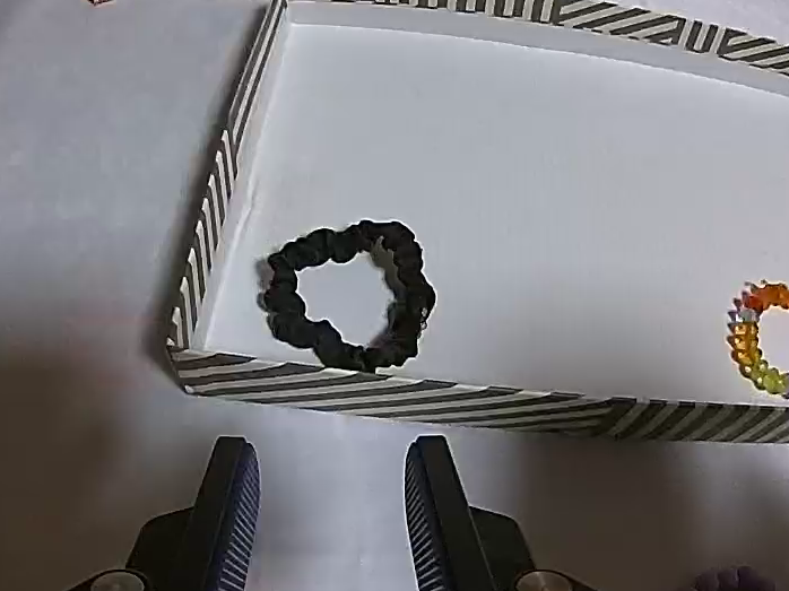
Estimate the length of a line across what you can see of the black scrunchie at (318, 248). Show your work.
Physical size ≈ 6.2 cm
Edge pixels: (269, 314), (429, 284)
Size in the image = sqrt((429 - 269)^2 + (314 - 284)^2) = 163 px
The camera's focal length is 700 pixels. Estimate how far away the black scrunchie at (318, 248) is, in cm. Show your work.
Distance from the camera = focal length * physical size / size in the image = 700 * 6.2 / 163 = 26.6 cm
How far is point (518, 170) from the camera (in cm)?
30.9
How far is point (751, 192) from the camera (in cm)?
30.4
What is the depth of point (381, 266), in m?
0.28
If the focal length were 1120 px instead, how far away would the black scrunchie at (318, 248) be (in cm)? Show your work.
Distance from the camera = focal length * physical size / size in the image = 1120 * 6.2 / 163 = 42.6 cm
